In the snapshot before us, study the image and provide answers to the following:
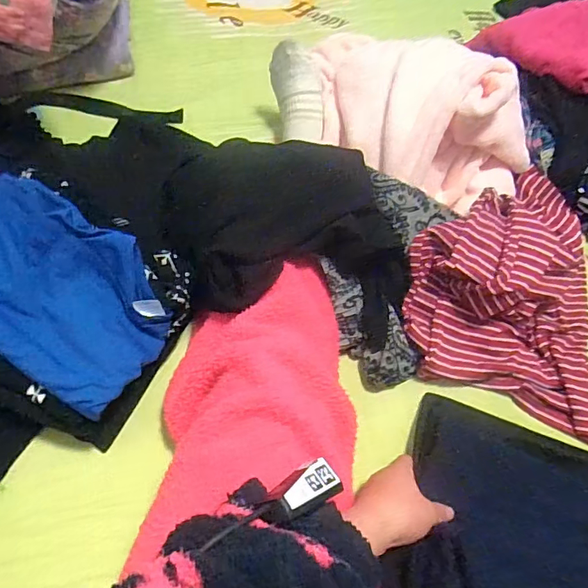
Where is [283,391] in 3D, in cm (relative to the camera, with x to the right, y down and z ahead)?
(-0.9, 8.7, 42.6)

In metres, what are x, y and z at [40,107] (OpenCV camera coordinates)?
(-0.382, -0.281, 0.722)

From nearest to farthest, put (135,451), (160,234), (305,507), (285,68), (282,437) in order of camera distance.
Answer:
(305,507) → (282,437) → (135,451) → (160,234) → (285,68)

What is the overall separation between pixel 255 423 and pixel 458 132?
41.1 centimetres

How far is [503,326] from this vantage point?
0.57 m

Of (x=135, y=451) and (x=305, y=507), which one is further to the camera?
(x=135, y=451)

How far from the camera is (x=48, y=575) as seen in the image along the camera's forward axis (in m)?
0.45

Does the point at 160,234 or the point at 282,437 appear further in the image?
the point at 160,234

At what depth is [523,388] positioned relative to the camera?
0.55 meters

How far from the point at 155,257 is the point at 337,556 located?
0.37m

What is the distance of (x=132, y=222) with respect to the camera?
572 millimetres

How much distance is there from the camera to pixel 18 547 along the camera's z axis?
1.517 feet

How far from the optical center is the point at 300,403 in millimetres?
433

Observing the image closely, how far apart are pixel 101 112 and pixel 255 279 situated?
0.42 m

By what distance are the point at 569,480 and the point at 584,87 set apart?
0.53 m

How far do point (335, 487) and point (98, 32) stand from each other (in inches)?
27.80

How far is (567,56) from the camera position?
0.67 m

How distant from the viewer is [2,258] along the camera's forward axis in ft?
1.60

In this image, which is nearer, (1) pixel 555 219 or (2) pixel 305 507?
(2) pixel 305 507

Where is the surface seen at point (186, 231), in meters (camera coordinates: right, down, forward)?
(-0.128, -0.074, 0.568)

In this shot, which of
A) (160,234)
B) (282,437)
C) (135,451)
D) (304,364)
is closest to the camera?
(282,437)

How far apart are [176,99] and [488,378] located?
61.8cm

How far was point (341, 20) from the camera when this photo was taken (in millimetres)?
875
